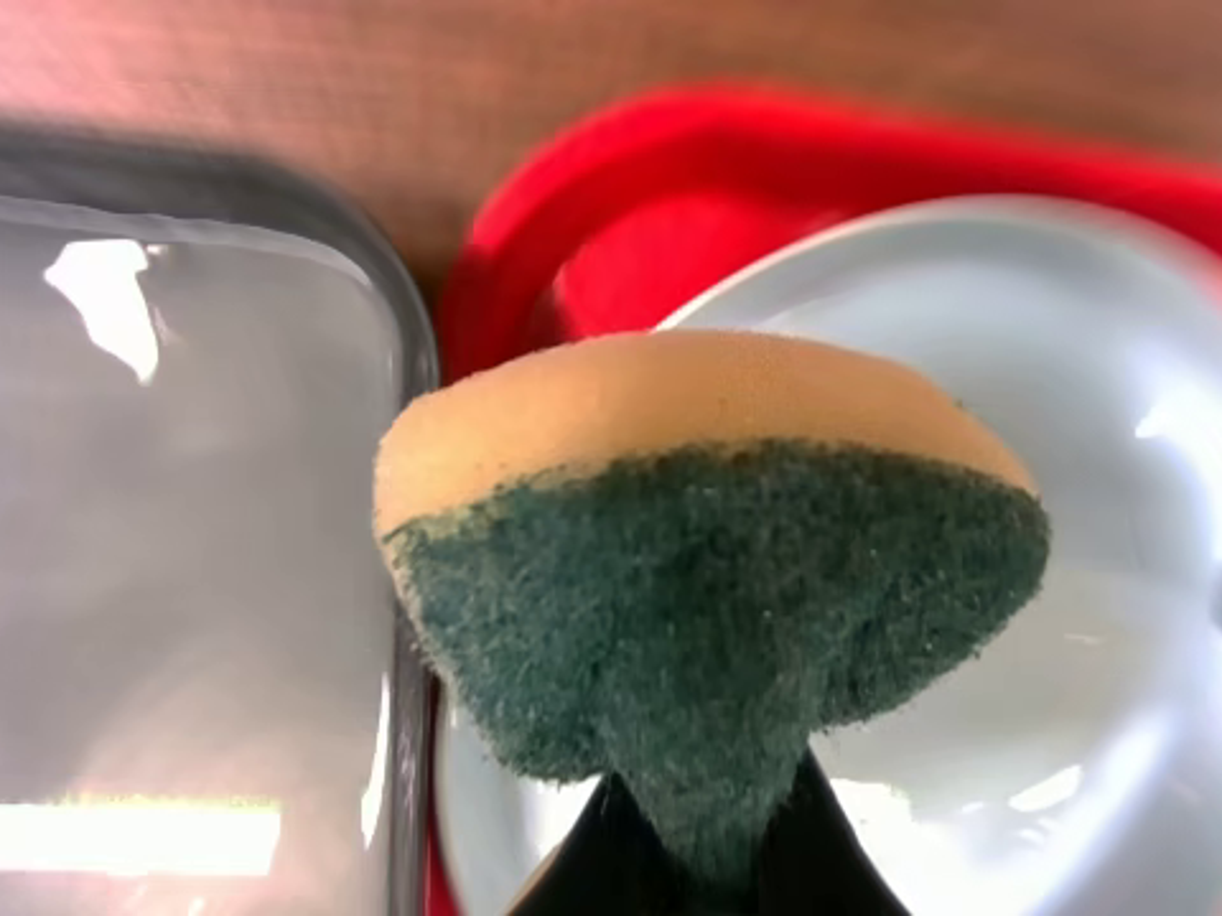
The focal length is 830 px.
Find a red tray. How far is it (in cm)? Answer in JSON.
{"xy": [703, 174], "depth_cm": 13.6}
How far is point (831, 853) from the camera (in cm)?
6.2
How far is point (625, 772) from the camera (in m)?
0.07
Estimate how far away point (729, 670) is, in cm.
6.6
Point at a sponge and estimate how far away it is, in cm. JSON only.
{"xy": [714, 535], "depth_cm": 6.3}
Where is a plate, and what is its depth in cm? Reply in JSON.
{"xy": [1078, 784], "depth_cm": 19.3}
